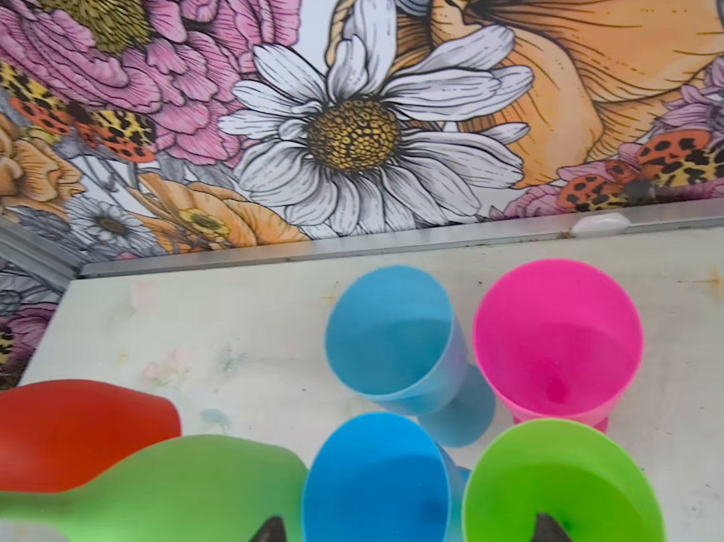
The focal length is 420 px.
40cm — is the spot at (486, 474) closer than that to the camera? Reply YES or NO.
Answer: YES
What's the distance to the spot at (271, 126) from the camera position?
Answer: about 43.2cm
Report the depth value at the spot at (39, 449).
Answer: about 24.8cm
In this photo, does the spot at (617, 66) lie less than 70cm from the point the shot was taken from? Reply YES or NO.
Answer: YES
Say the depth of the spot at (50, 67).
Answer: about 43.3cm
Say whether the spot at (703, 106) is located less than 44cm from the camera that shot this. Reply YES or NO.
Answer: YES
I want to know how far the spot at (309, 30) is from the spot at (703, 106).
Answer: about 30.9cm
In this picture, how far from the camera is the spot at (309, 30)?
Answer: about 33.8cm
